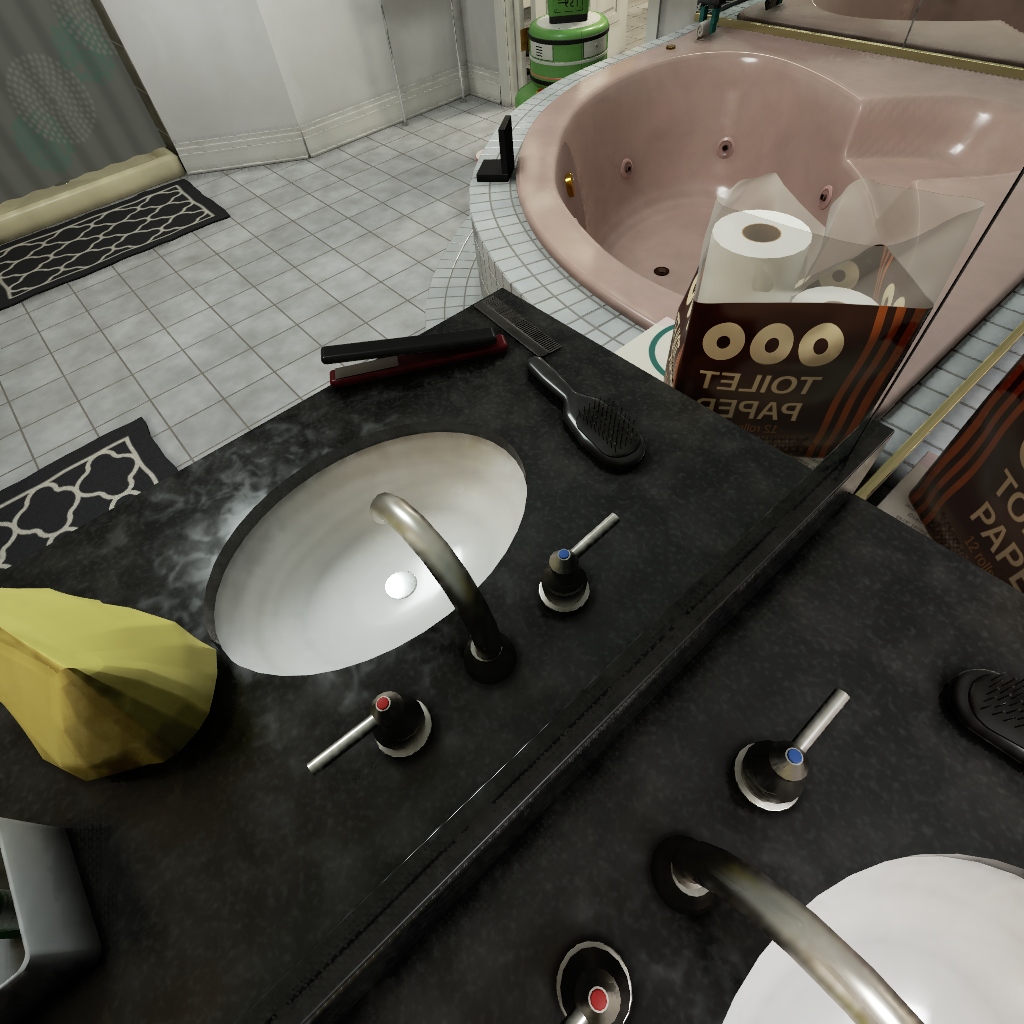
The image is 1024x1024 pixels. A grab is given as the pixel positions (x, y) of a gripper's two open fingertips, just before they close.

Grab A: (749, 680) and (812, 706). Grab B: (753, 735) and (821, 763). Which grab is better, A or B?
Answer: B

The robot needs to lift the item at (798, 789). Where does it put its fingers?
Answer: [[779, 720], [822, 779]]

